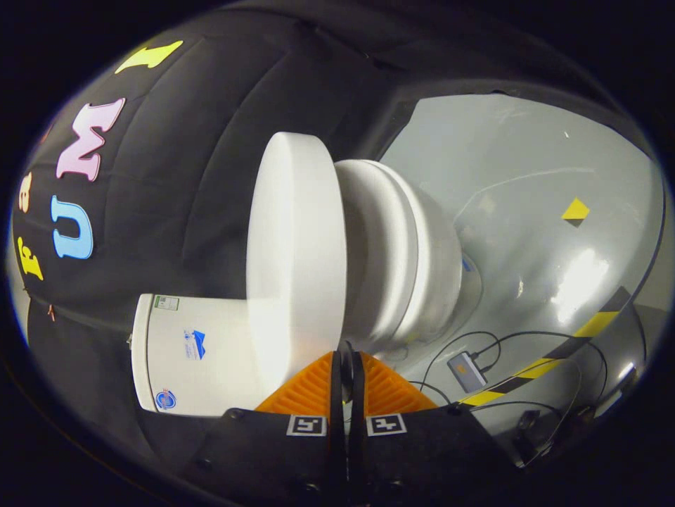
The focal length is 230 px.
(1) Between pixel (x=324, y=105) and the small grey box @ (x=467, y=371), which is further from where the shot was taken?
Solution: pixel (x=324, y=105)
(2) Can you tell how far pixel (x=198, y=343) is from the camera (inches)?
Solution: around 14.8 inches
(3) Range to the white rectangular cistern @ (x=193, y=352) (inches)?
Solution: around 13.9 inches
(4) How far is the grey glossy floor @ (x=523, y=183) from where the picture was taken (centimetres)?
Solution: around 38.9 centimetres
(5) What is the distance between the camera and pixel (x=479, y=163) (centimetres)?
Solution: around 48.9 centimetres
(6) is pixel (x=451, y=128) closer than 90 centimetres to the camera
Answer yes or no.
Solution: yes
